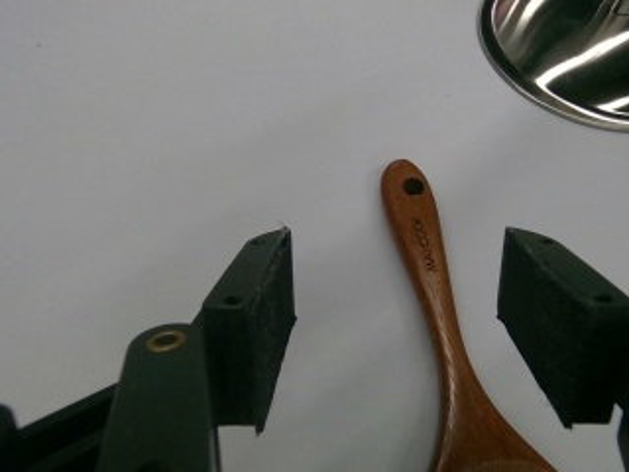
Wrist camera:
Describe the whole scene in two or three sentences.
A brown wooden utensil with a hole near the end of its handle lies on a plain white surface, between two dark gripper jaws. A shiny metal object with a rounded rim is partly visible in the top right corner.

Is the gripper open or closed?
The gripper is open, with a wide gap between its jaws.

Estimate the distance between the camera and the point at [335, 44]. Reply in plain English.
9.8 inches from the camera.

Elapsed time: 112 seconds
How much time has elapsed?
The elapsed time is 112 seconds.

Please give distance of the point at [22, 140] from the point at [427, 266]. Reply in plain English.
Roughly 8.4 inches.

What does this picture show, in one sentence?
It shows a robot gripper's dark jaws on either side of a wooden utensil on a white surface, with part of a shiny metal object in a corner.

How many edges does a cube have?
A cube has 12 edges.

